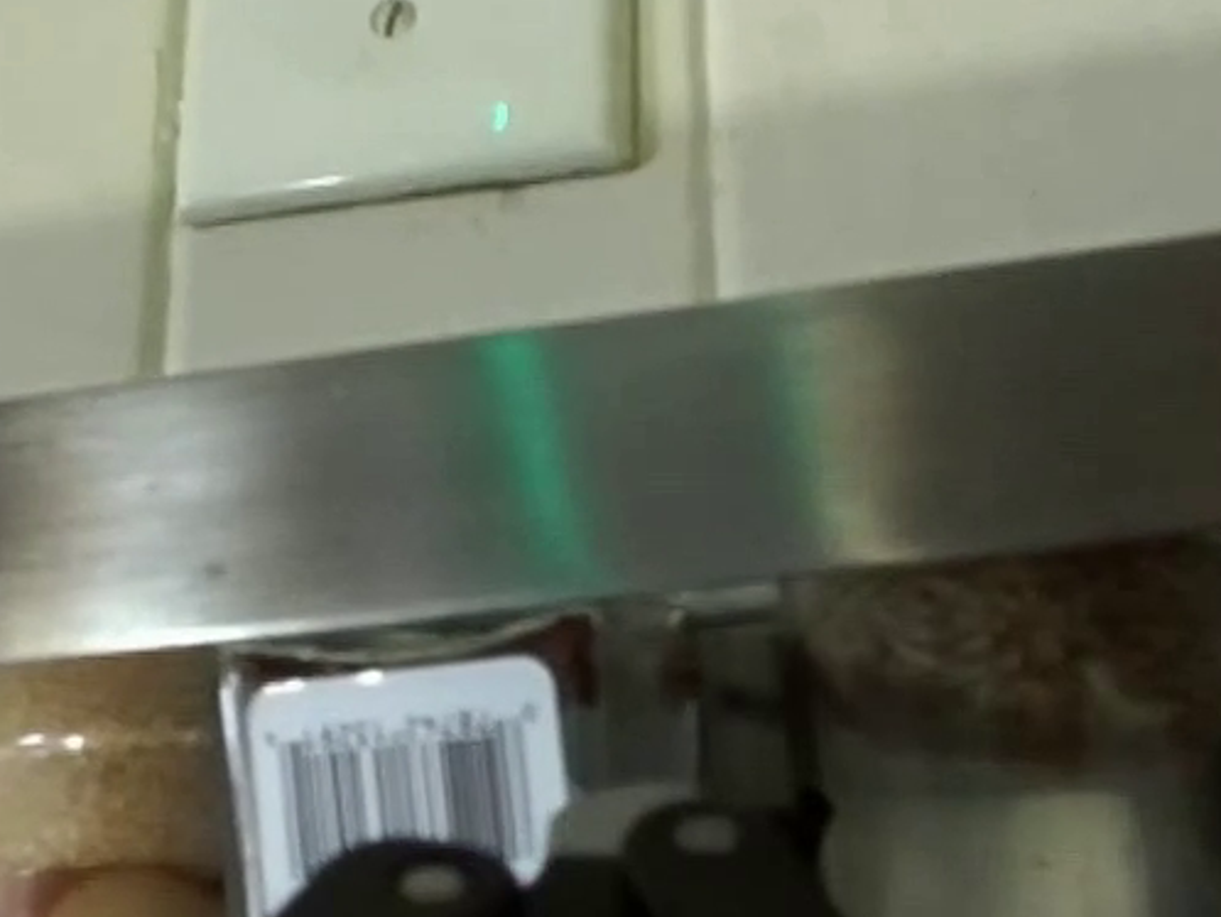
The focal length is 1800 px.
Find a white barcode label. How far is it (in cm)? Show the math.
Pixel: (400, 751)
Opposite edges: (252, 804), (564, 770)
Apparent size = sqrt((564 - 252)^2 + (804 - 770)^2) = 314 px
Physical size ≈ 3.0 cm
Distance from the camera = focal length * physical size / apparent size = 1800 * 3.0 / 314 = 17.2 cm
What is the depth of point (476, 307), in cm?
25.2
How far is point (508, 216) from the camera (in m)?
0.256
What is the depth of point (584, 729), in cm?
16.2
